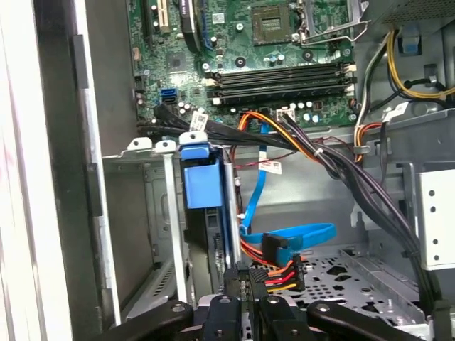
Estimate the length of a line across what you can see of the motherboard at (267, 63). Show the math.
True span ≈ 24.2 cm
Edge pixels: (133, 63), (352, 63)
Apparent span = 352 − 133 = 219 px
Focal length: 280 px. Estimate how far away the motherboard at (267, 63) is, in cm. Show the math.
Depth = focal length × true span ÷ apparent span = 280 × 24.2 ÷ 219 = 30.9 cm
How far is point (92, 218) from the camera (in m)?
0.166
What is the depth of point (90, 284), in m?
0.164
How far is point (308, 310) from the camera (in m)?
0.105
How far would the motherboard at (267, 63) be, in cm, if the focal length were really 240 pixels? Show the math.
Depth = focal length × true span ÷ apparent span = 240 × 24.2 ÷ 219 = 26.5 cm
